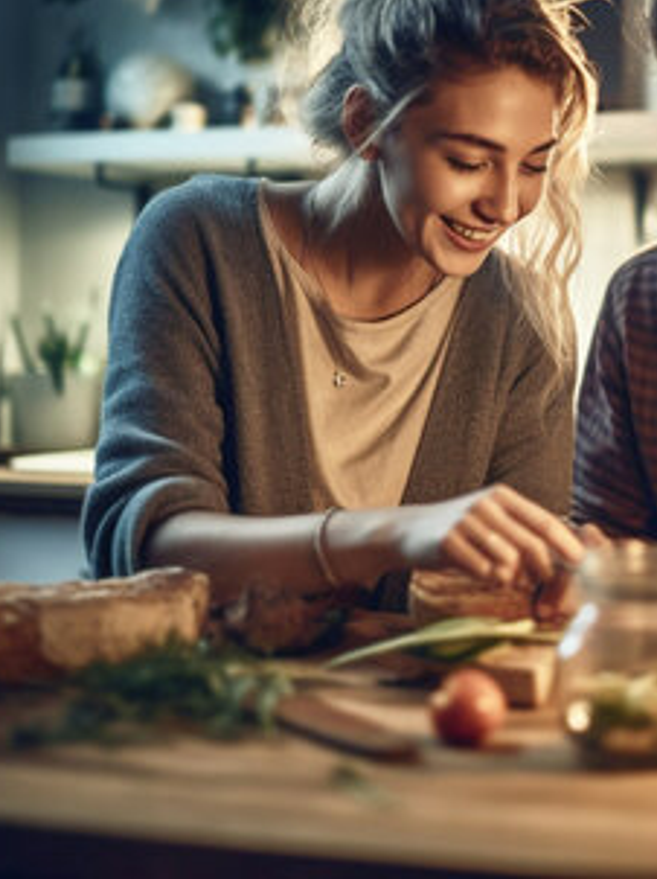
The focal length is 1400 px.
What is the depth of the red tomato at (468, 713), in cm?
106.9
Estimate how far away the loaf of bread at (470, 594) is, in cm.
140.9
